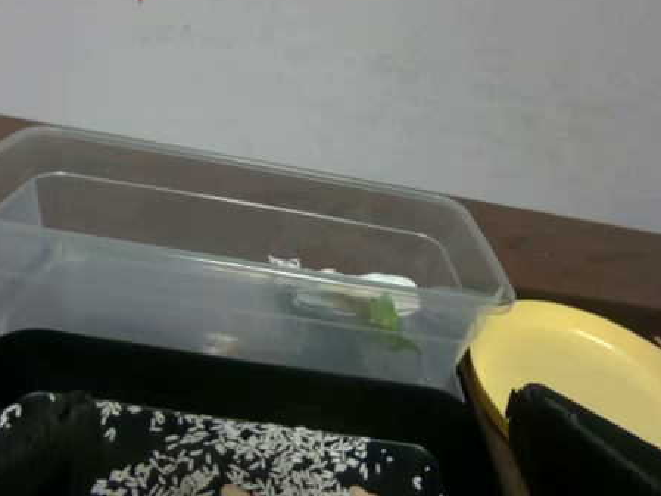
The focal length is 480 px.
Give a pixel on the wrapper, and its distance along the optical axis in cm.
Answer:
[371, 306], 25.3 cm

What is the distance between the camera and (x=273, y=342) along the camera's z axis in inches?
10.49

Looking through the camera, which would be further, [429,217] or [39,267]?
[429,217]

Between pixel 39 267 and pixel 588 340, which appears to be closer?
pixel 39 267

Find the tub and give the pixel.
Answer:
[3, 214]

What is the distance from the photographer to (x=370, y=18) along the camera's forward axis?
1.690 ft

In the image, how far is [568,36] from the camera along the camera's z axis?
0.532 meters

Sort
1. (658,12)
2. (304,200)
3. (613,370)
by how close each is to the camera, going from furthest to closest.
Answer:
(658,12)
(613,370)
(304,200)

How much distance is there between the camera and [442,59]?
21.25 inches

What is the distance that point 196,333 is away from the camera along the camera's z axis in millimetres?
261

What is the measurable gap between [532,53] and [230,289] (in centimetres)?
46.8

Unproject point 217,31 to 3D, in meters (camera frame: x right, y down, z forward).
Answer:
(-0.125, -0.239, 0.516)

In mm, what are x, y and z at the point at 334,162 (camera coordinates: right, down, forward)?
(4, -107, 600)

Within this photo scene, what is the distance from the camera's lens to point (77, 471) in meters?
0.087

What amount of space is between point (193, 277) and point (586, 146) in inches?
21.38

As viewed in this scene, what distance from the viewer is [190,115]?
0.563 metres

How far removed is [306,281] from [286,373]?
5.7cm

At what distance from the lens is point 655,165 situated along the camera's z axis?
61.6cm

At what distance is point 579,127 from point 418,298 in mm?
454
